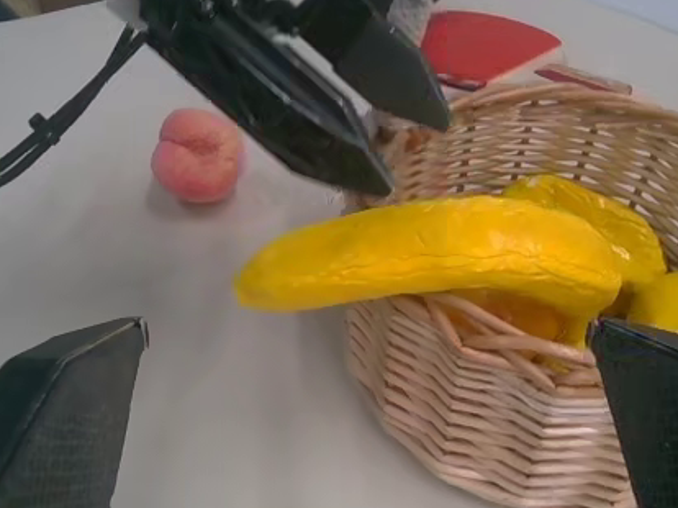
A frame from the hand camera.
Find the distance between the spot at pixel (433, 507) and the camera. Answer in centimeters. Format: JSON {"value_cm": 24.9}
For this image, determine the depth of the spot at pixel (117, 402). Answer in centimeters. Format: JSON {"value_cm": 8.9}
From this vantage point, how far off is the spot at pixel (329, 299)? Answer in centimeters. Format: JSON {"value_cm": 22.2}
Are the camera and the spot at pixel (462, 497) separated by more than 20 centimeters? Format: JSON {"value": true}
